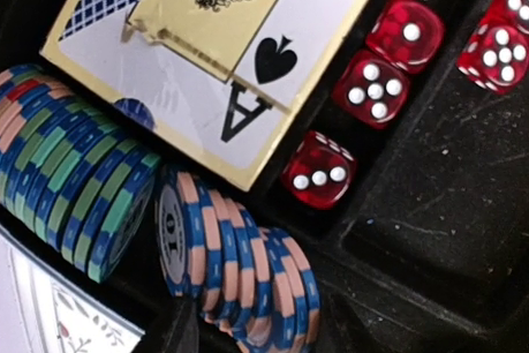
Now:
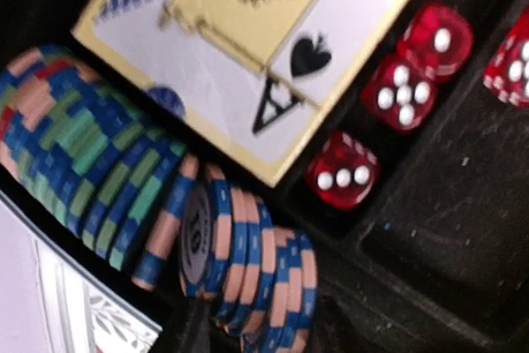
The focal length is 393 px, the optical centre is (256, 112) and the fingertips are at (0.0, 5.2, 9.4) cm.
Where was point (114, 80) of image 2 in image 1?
[85, 95]
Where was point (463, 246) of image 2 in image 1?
[449, 236]
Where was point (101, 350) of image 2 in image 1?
[65, 327]
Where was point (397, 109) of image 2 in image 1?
[369, 105]
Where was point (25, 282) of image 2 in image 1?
out of view
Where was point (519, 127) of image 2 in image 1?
[498, 113]
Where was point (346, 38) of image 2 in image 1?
[311, 38]
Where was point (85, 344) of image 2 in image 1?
[54, 325]
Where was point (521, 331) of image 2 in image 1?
[514, 317]
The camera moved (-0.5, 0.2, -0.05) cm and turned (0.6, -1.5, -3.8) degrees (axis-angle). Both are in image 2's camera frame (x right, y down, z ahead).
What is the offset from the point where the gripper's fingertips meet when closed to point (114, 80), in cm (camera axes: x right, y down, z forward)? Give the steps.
Same point in image 1: (85, 95)
Lens distortion: too large to triangulate
Depth by eye: about 9.8 cm
Right of the camera: about -3.7 cm
Down from the camera: about -0.8 cm
Offset = (right, down, depth) - fingertips = (-3.7, -0.8, 9.8) - (0.0, 5.2, 9.4) = (-3.7, -6.0, 0.4) cm
Is that point where the fingertips would close? no
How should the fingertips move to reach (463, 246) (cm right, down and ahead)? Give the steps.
Same point in image 1: (449, 236)
Lens distortion: too large to triangulate
Depth by eye: about 10.9 cm
Right of the camera: about 6.7 cm
Down from the camera: about 4.3 cm
Offset = (right, down, depth) - fingertips = (6.7, 4.3, 10.9) - (0.0, 5.2, 9.4) = (6.7, -0.9, 1.5) cm
Is that point where the fingertips would close? no
